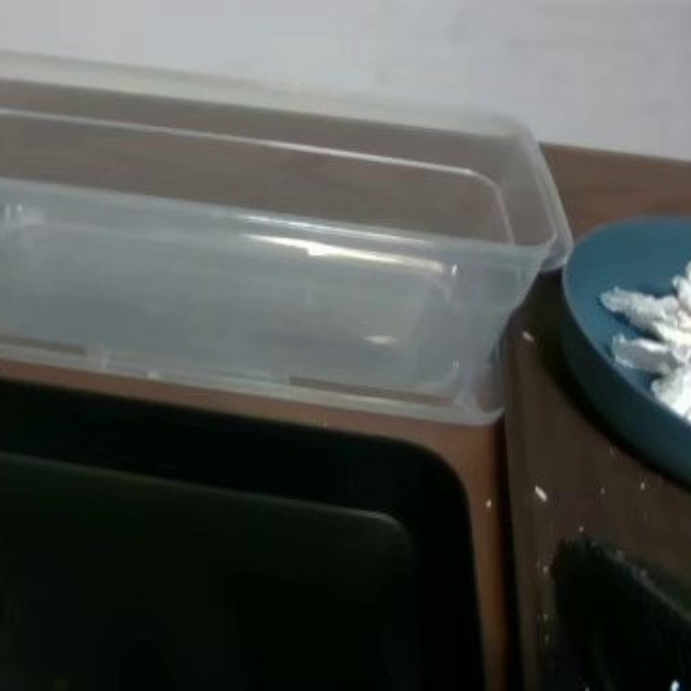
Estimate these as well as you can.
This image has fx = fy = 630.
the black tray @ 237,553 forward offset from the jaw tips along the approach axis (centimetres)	11.7
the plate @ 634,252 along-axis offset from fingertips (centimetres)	29.3
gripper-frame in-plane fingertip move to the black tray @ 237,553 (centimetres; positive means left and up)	[1.4, -11.2]
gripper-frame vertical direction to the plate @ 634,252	down
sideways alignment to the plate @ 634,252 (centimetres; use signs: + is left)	-21.9
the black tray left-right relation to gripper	left
